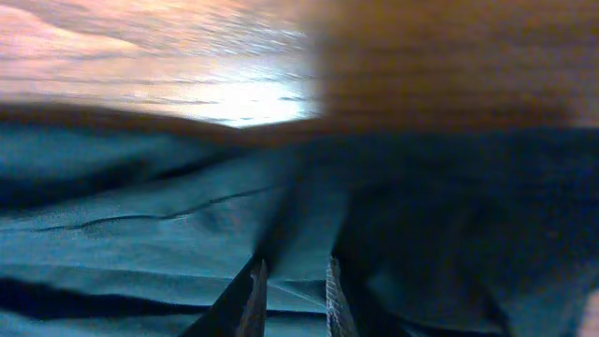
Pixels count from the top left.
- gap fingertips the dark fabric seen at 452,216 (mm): 50
